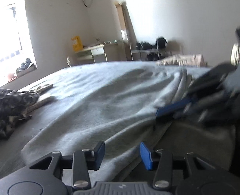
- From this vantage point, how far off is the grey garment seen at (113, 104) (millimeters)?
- about 319 mm
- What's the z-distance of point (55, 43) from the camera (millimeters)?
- about 2059 mm
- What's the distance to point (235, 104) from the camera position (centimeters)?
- about 9.2 cm
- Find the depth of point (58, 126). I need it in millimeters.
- about 263 mm
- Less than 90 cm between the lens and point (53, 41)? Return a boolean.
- false
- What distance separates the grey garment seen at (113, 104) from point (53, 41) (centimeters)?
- about 228.7 cm
